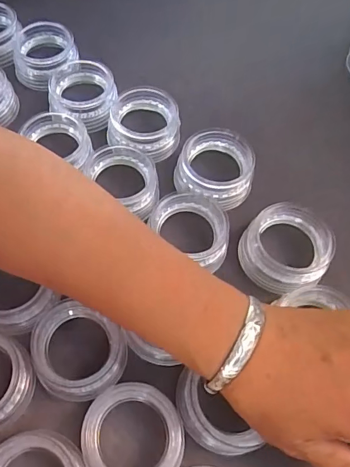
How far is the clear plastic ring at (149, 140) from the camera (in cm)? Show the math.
Endpoints: (153, 87), (153, 161)
Actual size ≈ 6.8 cm
Apparent size = 161 - 87 = 74 px
Focal length ≈ 430 px
Distance from the camera = focal length × actual size / apparent size = 430 × 6.8 / 74 = 39.5 cm
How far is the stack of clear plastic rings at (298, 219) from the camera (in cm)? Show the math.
Endpoints: (237, 248), (335, 248)
Actual size ≈ 7.5 cm
Apparent size = 335 - 237 = 98 px
Distance from the camera = focal length × actual size / apparent size = 430 × 7.5 / 98 = 32.9 cm
